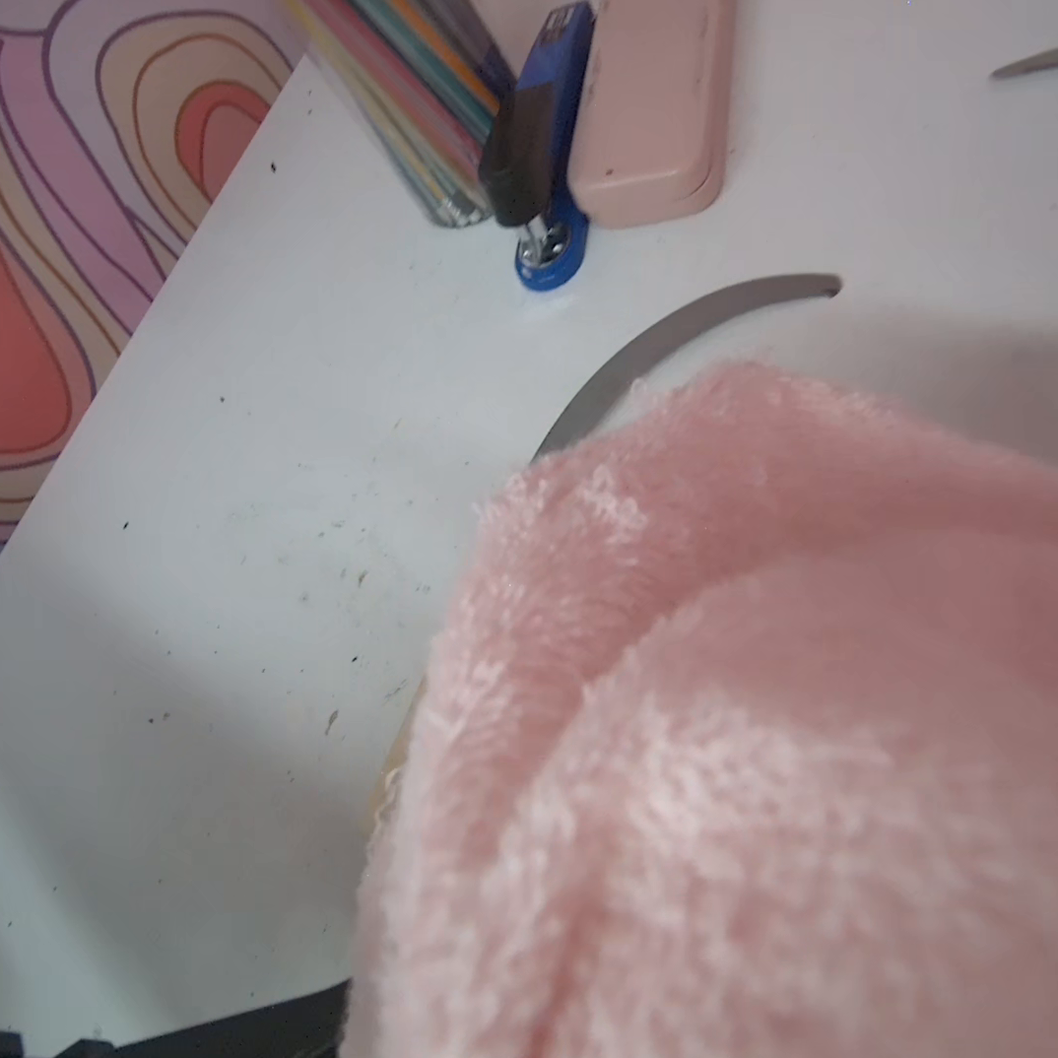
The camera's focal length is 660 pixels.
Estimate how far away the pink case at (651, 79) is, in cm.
33.0
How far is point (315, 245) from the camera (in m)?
0.431
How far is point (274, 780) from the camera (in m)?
0.305
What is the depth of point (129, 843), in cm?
32.6
